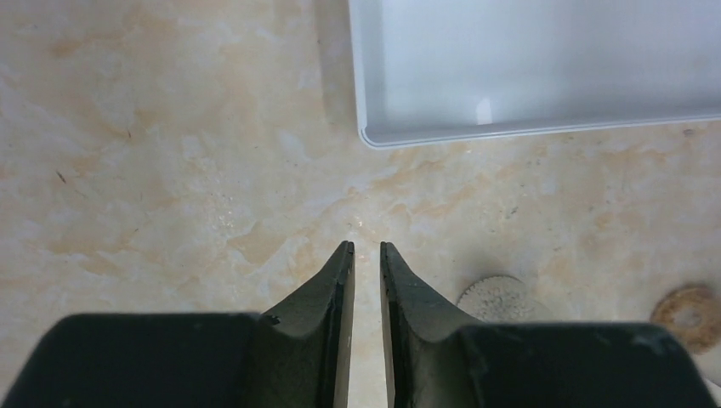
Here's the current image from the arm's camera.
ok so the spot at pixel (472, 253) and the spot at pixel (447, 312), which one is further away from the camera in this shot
The spot at pixel (472, 253).
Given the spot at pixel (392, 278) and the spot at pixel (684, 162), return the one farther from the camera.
The spot at pixel (684, 162).
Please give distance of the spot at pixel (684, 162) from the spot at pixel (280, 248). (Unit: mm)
About 309 millimetres.
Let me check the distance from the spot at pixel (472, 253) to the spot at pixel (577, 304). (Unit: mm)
About 105 millimetres.
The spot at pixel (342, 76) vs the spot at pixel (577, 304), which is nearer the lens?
The spot at pixel (342, 76).
